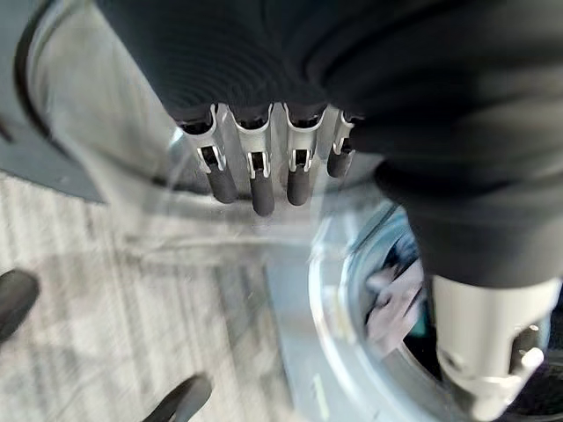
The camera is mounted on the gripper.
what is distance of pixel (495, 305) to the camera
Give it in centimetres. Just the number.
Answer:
7.4
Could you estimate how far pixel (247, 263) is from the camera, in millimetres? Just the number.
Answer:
644
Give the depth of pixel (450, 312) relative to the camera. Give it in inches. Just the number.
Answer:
3.3
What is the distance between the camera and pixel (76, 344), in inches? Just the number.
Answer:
18.3
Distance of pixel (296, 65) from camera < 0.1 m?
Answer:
Yes.
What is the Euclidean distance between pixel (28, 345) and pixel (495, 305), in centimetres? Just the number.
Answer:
61.2
